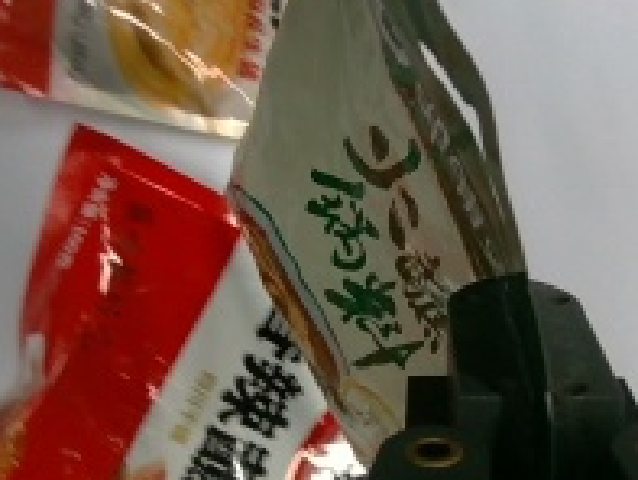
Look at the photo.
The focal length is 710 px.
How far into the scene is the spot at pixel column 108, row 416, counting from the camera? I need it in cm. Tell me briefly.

The distance from the camera to the spot at pixel column 108, row 416 is 24 cm.

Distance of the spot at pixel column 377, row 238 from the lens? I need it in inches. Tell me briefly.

The camera is separated from the spot at pixel column 377, row 238 by 6 in.

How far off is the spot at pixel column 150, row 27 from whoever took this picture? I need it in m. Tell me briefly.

The spot at pixel column 150, row 27 sits 0.28 m from the camera.

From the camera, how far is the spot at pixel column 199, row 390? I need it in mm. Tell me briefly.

The depth of the spot at pixel column 199, row 390 is 257 mm.

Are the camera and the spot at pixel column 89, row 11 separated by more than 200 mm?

Yes.

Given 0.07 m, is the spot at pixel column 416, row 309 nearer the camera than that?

No.

